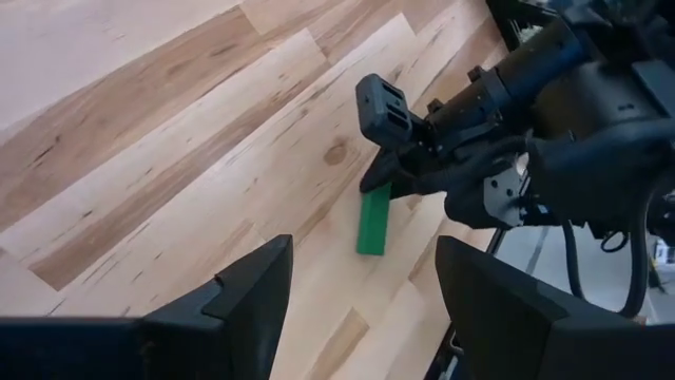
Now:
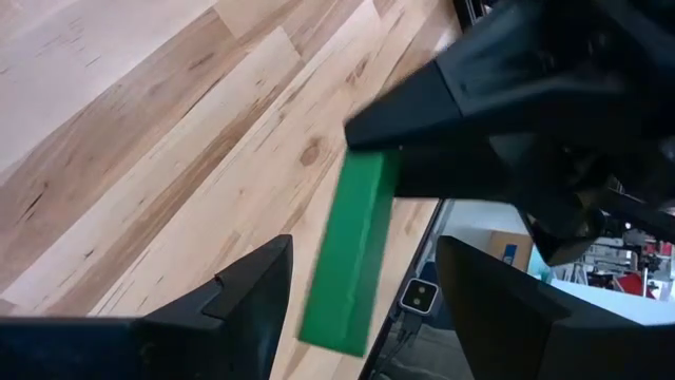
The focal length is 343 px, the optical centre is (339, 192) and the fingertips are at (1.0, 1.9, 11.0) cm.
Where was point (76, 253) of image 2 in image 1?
[74, 211]
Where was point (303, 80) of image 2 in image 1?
[329, 81]
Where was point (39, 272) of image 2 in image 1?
[34, 222]
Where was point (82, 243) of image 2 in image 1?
[83, 201]
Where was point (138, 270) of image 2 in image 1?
[136, 241]
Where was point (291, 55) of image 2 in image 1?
[317, 56]
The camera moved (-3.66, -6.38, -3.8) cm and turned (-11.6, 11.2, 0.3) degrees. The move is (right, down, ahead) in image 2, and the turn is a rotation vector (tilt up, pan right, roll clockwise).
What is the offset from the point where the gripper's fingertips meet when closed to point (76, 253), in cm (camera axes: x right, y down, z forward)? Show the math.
In image 1: (74, 211)
Lens distortion: small
Without the rotation = (74, 211) rotated by (11.6, -11.2, -0.3) degrees = (-58, 140)
Shift in x = -58 - 76 = -134 px
Pixels from centre = -58 - 339 = -397 px
Depth = (focal length * move right - pixels from centre * move ahead) / shift = (343 * (-3.66) - (-397) * (-3.8)) / (-134) = (-1255.38 - 1508.6) / (-134) = -2763.98 / (-134) = 20.6 cm
Right of the camera: about -16.0 cm
Down from the camera: about 3.7 cm
From the fingertips = (right, down, depth) - fingertips = (-16.0, 3.7, 20.6) - (1.0, 1.9, 11.0) = (-17.0, 1.8, 9.6) cm
If I closed now, would that point be between the fingertips? no
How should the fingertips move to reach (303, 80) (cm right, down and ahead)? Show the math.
In image 1: (329, 81)
Lens distortion: small
Without the rotation = (329, 81) rotated by (11.6, -11.2, -0.3) degrees = (255, -7)
Shift in y = -7 - 80 = -87 px
Pixels from centre = -7 - 192 = -199 px
Depth = (focal length * move down - pixels from centre * move ahead) / shift = (343 * (-6.38) - (-199) * (-3.8)) / (-87) = (-2188.34 - 756.2) / (-87) = -2944.54 / (-87) = 33.8 cm
Right of the camera = (x - centre x) * depth / focal length = (303 - 339) * 33.8 / 343 = -3.5 cm
Down from the camera = (y - centre y) * depth / focal length = (80 - 192) * 33.8 / 343 = -11.0 cm
From the fingertips = (right, down, depth) - fingertips = (-3.5, -11.0, 33.8) - (1.0, 1.9, 11.0) = (-4.5, -12.9, 22.8) cm
If I closed now, would that point be between the fingertips? no
